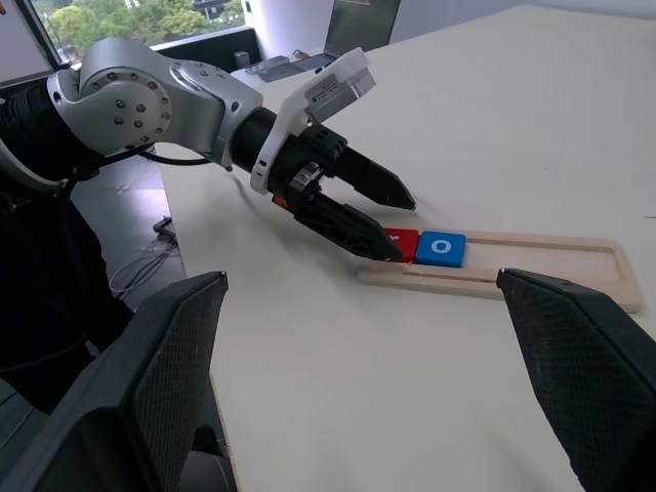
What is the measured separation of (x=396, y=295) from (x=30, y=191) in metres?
0.28

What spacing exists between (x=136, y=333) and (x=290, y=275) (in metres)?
0.24

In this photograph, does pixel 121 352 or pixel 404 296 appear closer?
pixel 121 352

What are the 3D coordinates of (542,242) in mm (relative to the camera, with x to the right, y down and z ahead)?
(151, -2, 276)

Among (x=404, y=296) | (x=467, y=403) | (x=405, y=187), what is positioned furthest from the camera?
(x=405, y=187)

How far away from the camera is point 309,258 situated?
0.31 meters

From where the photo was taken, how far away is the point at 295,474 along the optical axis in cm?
19.2

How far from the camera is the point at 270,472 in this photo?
19.5 centimetres

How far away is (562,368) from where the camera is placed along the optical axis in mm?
77

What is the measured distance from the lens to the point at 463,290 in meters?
0.26

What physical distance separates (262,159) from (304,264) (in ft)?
0.28

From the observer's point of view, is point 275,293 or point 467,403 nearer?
point 467,403

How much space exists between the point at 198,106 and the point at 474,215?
0.22 meters

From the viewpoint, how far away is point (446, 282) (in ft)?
0.87

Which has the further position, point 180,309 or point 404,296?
point 404,296

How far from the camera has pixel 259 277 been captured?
0.31 meters

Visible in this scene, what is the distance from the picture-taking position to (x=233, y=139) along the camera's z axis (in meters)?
0.29

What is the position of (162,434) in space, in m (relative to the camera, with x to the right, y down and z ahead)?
(-0.026, 0.030, 0.064)

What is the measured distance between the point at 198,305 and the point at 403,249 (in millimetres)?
219

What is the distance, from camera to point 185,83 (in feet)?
0.90

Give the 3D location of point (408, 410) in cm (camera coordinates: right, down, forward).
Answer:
(4.4, 8.4, 20.5)

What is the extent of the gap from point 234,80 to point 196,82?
32mm

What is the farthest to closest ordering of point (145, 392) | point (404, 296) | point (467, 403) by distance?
point (404, 296), point (467, 403), point (145, 392)
